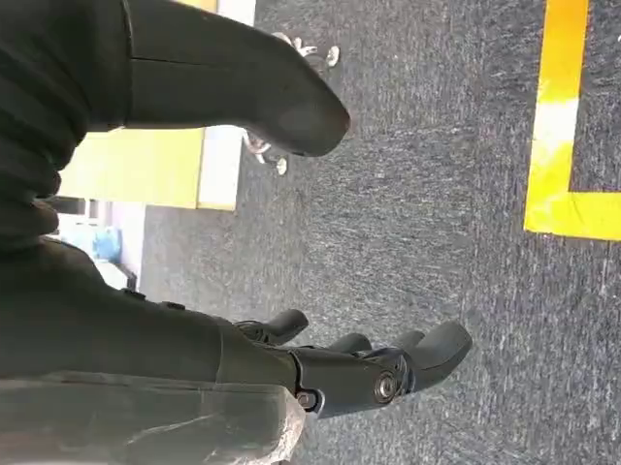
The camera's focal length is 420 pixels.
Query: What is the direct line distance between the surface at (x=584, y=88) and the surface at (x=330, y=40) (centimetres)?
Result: approx. 64.1 centimetres
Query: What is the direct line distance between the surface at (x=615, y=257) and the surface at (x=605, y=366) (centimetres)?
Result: approx. 14.4 centimetres
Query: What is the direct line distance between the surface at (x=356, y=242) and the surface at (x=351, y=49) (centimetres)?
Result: approx. 44.2 centimetres
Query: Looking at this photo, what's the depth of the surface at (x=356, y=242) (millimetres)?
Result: approx. 919 millimetres
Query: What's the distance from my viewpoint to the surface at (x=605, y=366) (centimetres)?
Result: approx. 50.7 centimetres
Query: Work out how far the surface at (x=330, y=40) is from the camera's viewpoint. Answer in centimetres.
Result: approx. 101.9 centimetres
